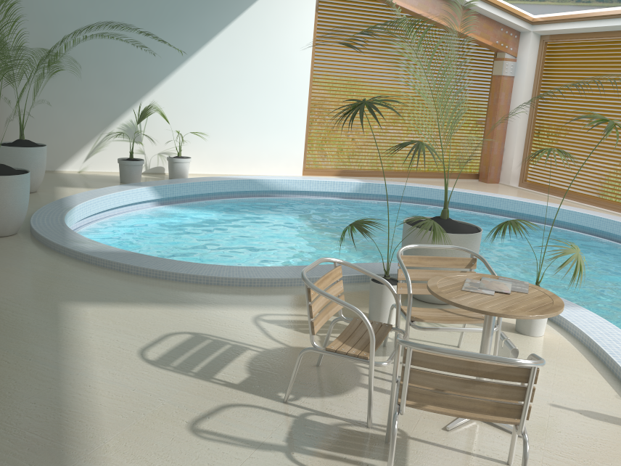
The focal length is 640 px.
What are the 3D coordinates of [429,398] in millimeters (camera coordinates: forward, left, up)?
(2794, -509, -705)

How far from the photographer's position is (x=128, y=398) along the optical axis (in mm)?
3476

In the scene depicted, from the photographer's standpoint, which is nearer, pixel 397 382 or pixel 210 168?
pixel 397 382

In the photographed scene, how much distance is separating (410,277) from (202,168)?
775 cm

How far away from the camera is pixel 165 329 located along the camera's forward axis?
444 centimetres

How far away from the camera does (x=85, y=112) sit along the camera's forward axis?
413 inches

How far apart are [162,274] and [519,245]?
5.55 metres

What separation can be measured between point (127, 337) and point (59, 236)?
2496 mm

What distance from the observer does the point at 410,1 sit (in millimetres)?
11830

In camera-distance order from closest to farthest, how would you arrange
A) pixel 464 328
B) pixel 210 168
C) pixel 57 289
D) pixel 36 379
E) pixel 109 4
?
pixel 36 379, pixel 464 328, pixel 57 289, pixel 109 4, pixel 210 168

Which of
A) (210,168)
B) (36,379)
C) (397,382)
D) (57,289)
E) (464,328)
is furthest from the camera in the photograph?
(210,168)

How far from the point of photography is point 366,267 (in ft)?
20.1

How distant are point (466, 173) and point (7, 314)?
36.1 ft

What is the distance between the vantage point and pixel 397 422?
9.26 ft

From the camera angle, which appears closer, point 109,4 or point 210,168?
point 109,4

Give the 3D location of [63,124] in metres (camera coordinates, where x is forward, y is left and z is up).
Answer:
(10.40, 4.06, 1.78)

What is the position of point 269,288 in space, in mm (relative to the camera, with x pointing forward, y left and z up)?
(5511, 352, -474)

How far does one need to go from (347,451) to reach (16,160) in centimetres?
687

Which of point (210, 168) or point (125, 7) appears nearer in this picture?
point (125, 7)

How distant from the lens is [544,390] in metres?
4.03

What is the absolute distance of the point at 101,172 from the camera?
35.4 feet

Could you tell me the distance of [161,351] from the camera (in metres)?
4.09

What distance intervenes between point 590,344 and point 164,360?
3.04 meters
